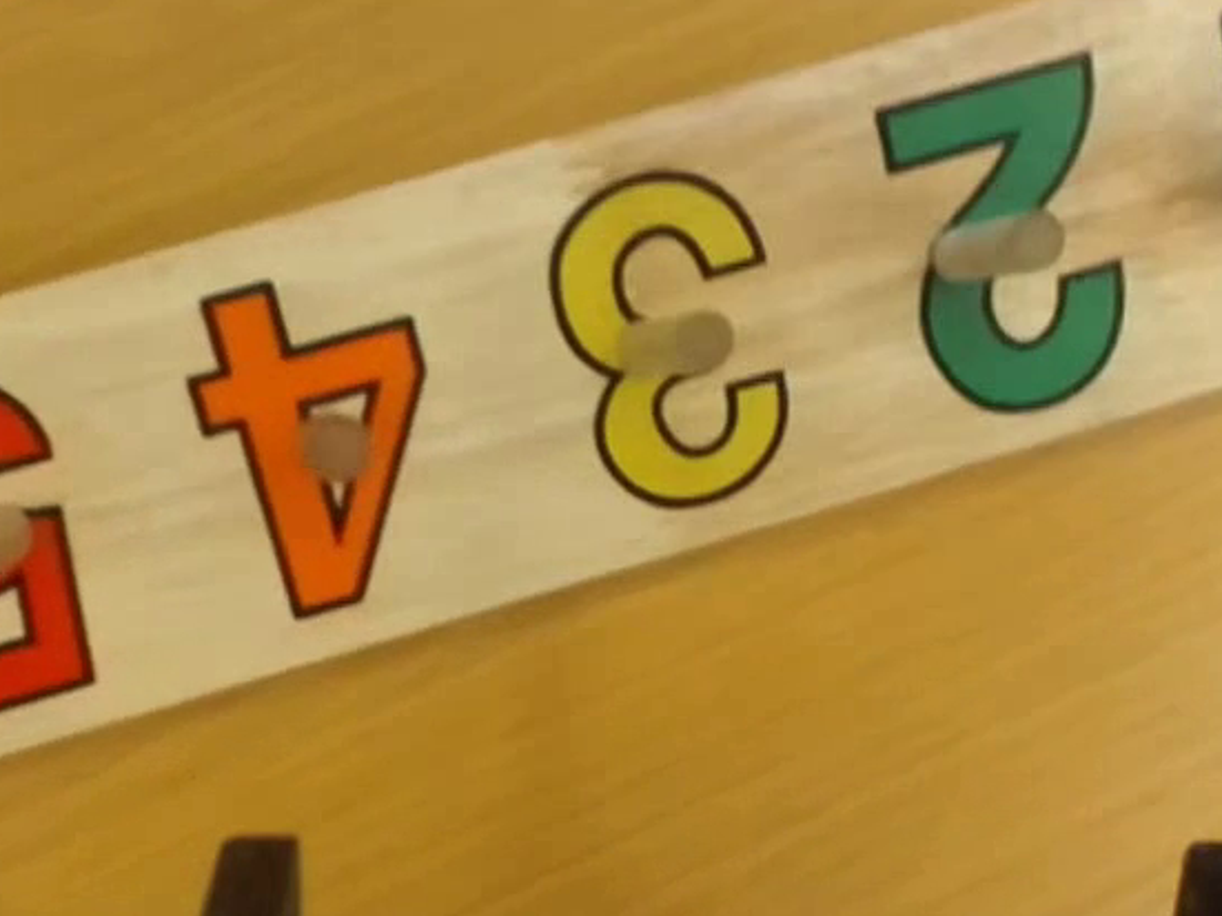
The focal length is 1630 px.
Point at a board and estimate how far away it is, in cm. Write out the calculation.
Pixel: (98, 400)
Edge pixels: (566, 138), (687, 551)
Apparent size = sqrt((687 - 566)**2 + (551 - 138)**2) = 430 px
Physical size ~ 5.2 cm
Depth = focal length * physical size / apparent size = 1630 * 5.2 / 430 = 19.7 cm
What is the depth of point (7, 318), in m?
0.192
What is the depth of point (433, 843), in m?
0.222
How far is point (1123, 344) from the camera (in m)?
0.208
